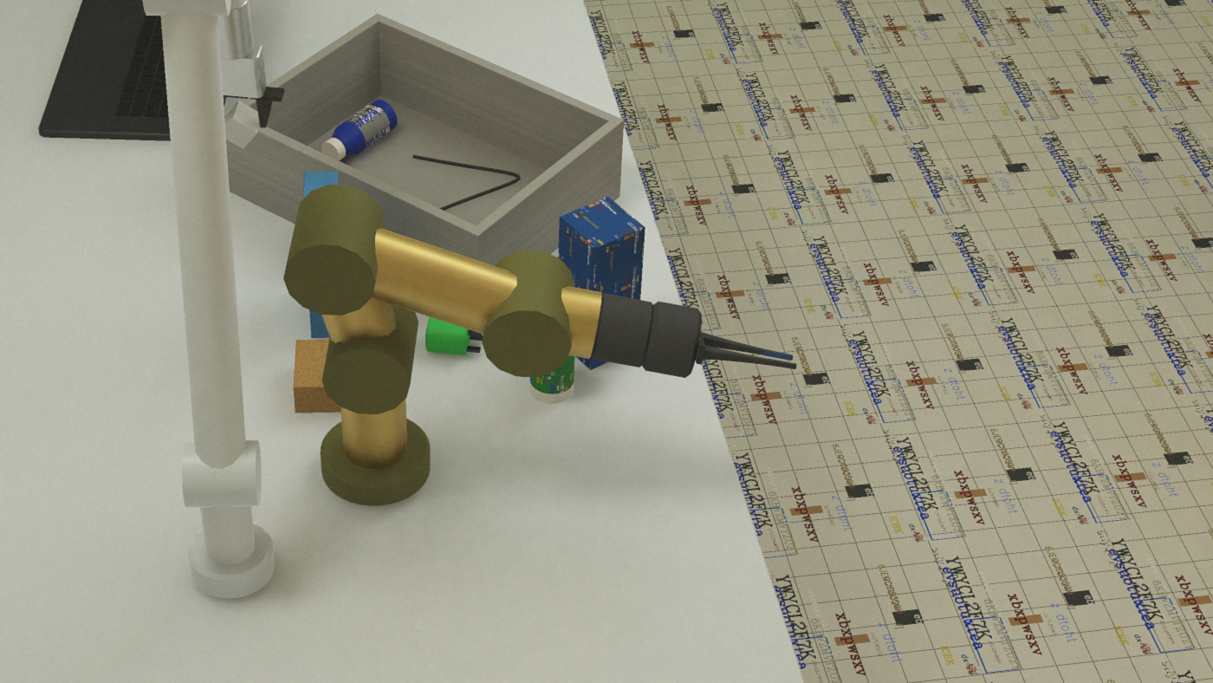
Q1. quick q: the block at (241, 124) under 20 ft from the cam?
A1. yes

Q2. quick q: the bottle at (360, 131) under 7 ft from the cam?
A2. no

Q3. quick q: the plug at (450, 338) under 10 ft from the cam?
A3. yes

